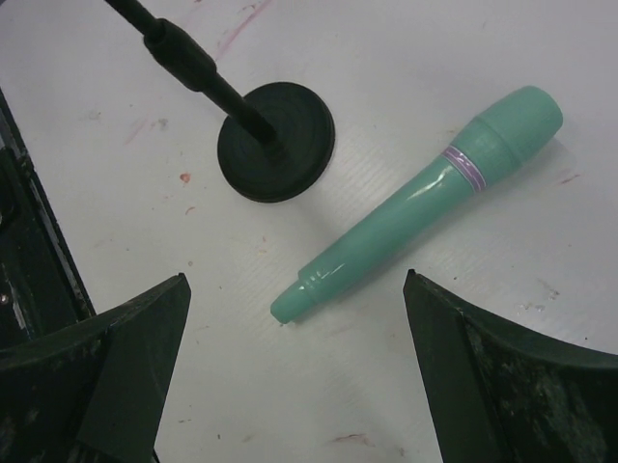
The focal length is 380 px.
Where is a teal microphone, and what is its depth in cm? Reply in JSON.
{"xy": [512, 130], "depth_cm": 23.3}
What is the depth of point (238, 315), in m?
0.320
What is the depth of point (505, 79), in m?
0.281
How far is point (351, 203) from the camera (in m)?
0.305
